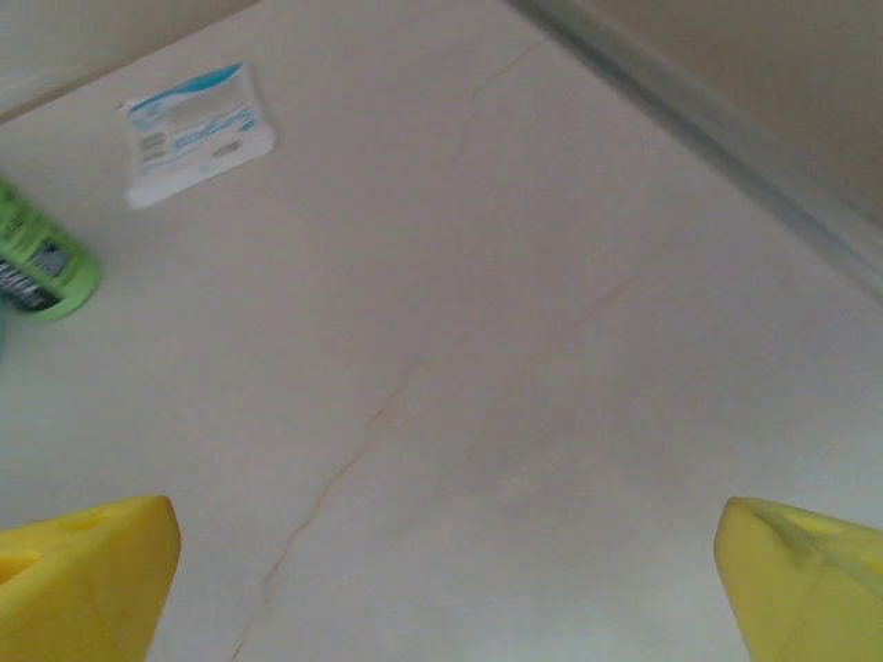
- fingertip distance (the bottle at pixel column 42, row 262) (inches): 11
